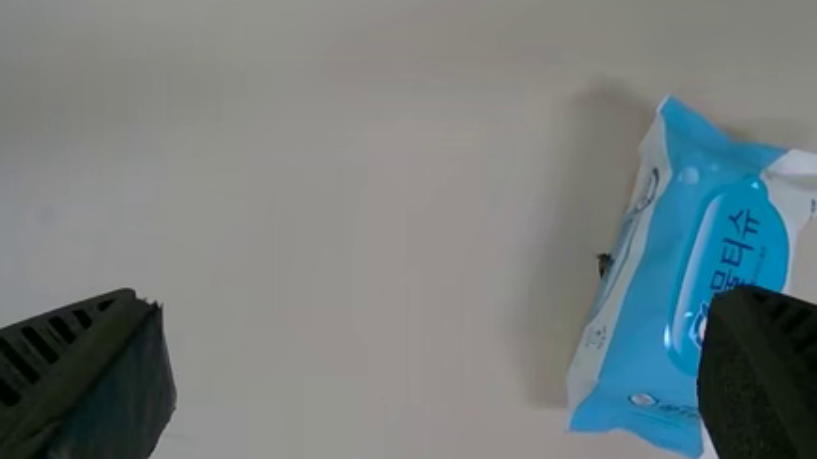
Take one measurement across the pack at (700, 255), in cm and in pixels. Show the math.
Actual size: about 13.7 cm
Edge pixels: (632, 433), (744, 142)
Size in the image = sqrt((744 - 632)^2 + (433 - 142)^2) = 312 px
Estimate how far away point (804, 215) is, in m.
0.302
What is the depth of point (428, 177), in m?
0.330
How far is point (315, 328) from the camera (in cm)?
31.3
